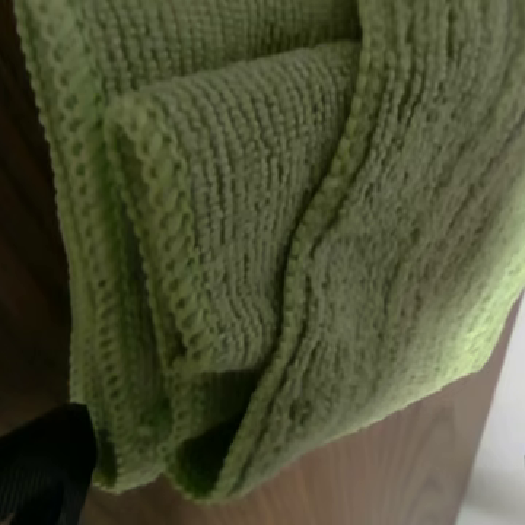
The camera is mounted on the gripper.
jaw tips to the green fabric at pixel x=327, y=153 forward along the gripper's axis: 0.8 cm.
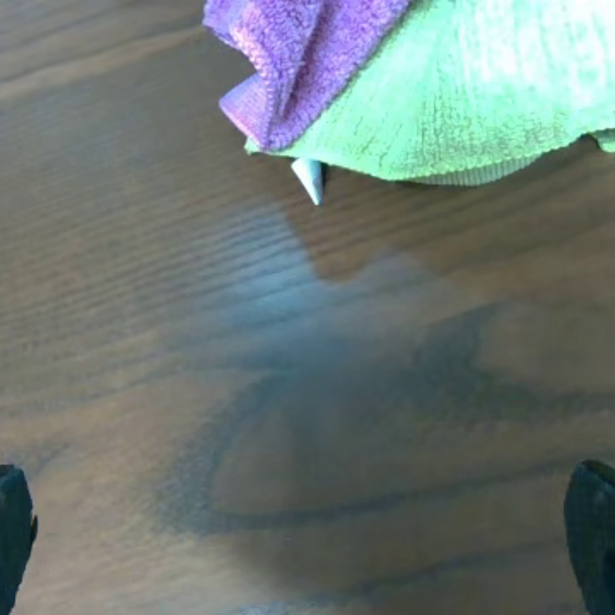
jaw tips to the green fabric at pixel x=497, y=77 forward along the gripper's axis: 10.3 cm.
